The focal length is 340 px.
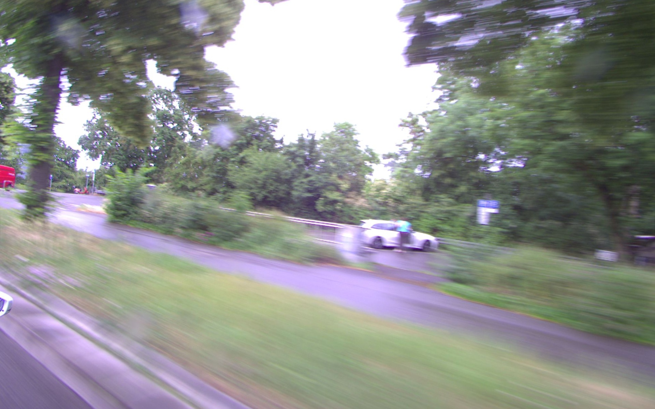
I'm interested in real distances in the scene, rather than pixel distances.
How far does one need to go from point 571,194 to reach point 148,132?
22217 mm

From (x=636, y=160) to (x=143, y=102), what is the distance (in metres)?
18.7

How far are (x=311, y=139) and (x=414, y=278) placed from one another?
1858 centimetres

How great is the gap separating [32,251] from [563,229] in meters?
24.1

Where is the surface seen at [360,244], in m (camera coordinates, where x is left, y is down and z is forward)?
(-0.94, 0.87, 9.97)

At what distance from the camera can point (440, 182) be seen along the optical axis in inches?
964

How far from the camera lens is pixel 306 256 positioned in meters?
8.49

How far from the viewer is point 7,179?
109 ft

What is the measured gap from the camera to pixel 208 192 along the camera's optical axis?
33.3 meters

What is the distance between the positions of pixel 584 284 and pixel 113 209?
14699mm

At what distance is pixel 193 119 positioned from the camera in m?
8.23

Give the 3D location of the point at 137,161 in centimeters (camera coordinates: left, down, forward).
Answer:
(2305, -604, 4063)

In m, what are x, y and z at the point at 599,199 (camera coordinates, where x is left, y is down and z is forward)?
(-15.07, -0.74, 18.73)

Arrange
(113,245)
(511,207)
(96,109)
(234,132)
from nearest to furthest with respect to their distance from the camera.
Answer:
(113,245) < (96,109) < (511,207) < (234,132)

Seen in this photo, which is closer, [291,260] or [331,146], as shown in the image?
[291,260]

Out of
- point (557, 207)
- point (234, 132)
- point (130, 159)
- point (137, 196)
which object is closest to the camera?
point (137, 196)

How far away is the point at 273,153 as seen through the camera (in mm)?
32907

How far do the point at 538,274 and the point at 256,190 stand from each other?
74.2 ft

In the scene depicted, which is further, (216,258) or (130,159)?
(130,159)

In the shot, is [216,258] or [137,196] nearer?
[216,258]

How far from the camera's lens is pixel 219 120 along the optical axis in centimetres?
840

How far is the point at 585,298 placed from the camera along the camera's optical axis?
19.6 ft

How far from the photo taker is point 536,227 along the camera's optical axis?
18229mm
